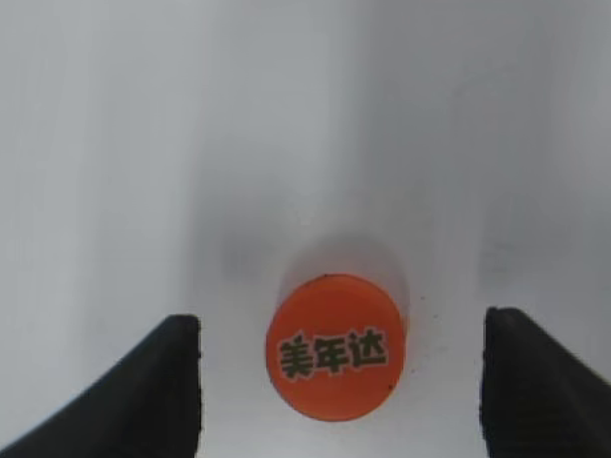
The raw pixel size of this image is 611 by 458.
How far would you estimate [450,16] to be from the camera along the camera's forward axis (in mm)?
142

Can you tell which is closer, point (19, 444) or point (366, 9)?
point (19, 444)

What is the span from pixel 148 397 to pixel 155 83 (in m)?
0.082

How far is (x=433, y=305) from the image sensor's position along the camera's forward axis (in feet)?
0.485

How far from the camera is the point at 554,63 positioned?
14.0 cm

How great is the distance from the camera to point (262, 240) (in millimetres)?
152

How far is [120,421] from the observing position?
0.086 m

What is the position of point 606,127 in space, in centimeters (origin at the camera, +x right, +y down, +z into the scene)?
(6.6, -2.2, 14.0)

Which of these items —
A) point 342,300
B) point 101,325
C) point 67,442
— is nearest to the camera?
point 67,442

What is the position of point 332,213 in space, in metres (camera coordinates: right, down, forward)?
(0.006, -0.004, 0.149)

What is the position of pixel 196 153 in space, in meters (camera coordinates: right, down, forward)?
(-0.025, -0.017, 0.152)

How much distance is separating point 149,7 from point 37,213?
5.5 cm

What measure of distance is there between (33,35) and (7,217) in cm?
4.3

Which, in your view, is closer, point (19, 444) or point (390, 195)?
point (19, 444)

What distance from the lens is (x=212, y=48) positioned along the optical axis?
0.493ft

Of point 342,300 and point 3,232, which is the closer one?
point 342,300

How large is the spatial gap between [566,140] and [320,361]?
72mm

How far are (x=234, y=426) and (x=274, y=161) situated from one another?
0.063 meters

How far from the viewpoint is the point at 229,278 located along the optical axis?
0.154 m

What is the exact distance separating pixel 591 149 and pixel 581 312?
0.036m

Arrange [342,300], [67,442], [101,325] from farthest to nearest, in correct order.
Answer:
1. [101,325]
2. [342,300]
3. [67,442]

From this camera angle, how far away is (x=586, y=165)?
0.462 ft

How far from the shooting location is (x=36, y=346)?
0.530 feet
